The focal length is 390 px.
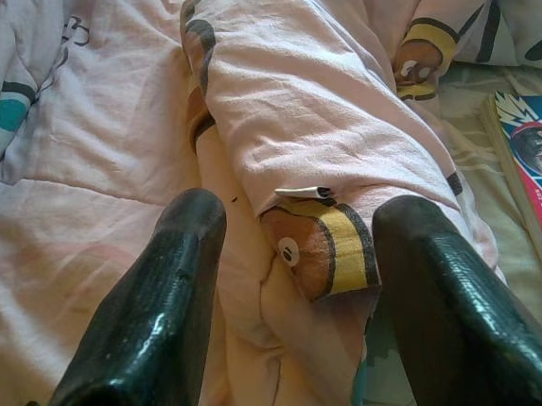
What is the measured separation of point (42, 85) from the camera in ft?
0.985

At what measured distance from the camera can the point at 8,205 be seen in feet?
0.798

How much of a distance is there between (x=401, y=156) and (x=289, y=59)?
0.273 feet

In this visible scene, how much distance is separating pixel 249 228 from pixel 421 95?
0.178 m

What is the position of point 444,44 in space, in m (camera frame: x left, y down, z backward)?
(-0.125, -0.114, -0.271)

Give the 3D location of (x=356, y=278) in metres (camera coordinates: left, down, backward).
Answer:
(-0.033, 0.029, -0.149)

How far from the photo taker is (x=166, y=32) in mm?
328

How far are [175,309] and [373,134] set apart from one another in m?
0.150

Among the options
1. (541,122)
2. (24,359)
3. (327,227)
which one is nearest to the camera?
(327,227)

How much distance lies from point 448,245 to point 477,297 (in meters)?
0.013

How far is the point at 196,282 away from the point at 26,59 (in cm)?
32.0

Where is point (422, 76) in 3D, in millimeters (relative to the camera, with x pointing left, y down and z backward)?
(-114, -95, -283)

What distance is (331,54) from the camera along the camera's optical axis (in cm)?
21.8

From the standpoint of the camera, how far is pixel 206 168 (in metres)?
0.231

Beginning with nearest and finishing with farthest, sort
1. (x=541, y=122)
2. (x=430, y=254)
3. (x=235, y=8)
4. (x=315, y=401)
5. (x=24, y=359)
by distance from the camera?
(x=430, y=254), (x=315, y=401), (x=24, y=359), (x=235, y=8), (x=541, y=122)

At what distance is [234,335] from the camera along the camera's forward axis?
0.660 feet

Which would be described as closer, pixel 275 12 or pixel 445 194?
pixel 445 194

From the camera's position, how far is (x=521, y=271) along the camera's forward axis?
240 mm

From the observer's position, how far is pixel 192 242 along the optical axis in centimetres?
7.5

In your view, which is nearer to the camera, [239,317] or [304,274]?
[304,274]

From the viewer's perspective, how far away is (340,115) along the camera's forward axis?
0.191m

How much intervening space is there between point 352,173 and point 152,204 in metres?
0.136

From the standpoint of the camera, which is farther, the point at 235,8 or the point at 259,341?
the point at 235,8
